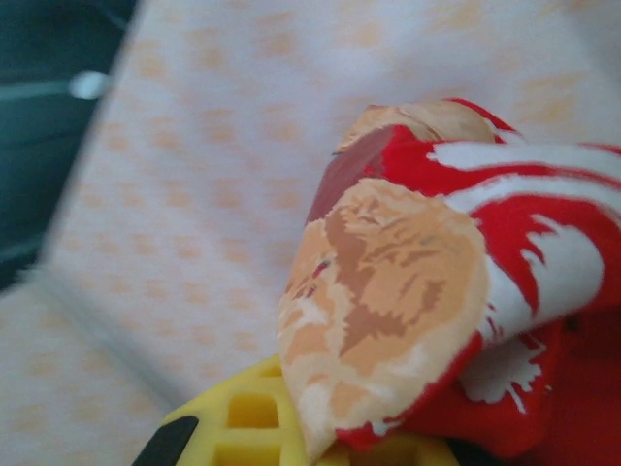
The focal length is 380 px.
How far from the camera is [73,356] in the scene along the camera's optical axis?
76.0 centimetres

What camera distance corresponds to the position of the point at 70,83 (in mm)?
2426

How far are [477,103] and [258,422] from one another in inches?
15.09

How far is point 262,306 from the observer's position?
617 mm

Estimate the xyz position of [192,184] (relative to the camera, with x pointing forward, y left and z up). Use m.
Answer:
(0.556, 0.179, 0.066)

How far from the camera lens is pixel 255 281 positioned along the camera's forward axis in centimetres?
59.7

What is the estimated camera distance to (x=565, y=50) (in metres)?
0.331

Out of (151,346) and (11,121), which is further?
(11,121)

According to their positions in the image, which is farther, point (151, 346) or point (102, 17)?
point (102, 17)

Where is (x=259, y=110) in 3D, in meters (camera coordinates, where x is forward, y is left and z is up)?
(0.466, 0.068, 0.147)

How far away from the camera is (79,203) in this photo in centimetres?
66.9

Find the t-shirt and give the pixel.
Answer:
(408,282)

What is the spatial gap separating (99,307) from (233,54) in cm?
62.7

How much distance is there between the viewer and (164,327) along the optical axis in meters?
0.746

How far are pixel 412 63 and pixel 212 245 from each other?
38.8 cm

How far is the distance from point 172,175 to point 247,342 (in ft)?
1.032

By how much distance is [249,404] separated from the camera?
72 mm

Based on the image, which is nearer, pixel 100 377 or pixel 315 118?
pixel 315 118
